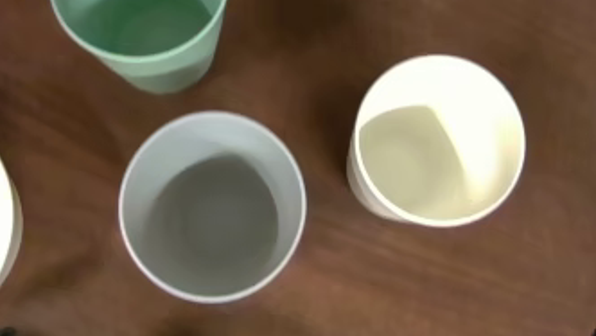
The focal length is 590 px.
Prompt: How far off is the spot at [503, 72] from whoever took this picture?
Response: 0.354 metres

Prompt: Depth estimate for the spot at [559, 63], please.
Response: 0.358 metres

Prompt: Camera distance of the spot at [246, 36]?
Response: 0.345 metres

Prompt: The spot at [81, 31] is how far from the camera?
Response: 0.274 metres

Prompt: How far would I have to move to get from the spot at [284, 54] to the spot at [548, 35] in a straight line?
Response: 0.168 metres

Prompt: How far away does the spot at [548, 35] sit from the point where this was shot?
Response: 0.361 metres

Prompt: Could you estimate how far the spot at [370, 83] is from the camera?
Response: 0.346 metres

